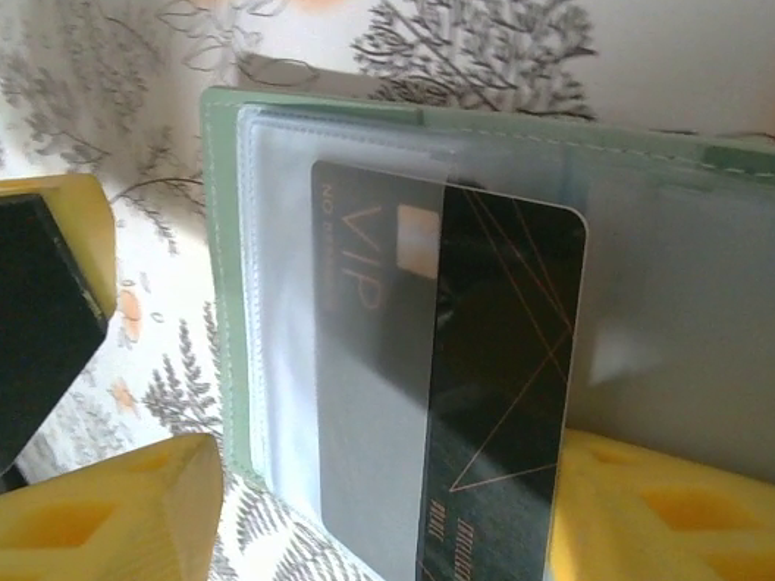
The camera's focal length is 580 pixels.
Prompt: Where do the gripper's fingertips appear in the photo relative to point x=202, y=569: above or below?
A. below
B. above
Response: B

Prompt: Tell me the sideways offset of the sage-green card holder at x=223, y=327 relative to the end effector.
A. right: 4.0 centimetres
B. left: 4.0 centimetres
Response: B

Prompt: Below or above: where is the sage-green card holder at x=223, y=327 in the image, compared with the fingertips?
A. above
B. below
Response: A

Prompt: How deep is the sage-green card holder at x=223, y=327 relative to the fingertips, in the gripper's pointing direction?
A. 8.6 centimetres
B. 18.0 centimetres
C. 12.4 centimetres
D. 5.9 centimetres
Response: D

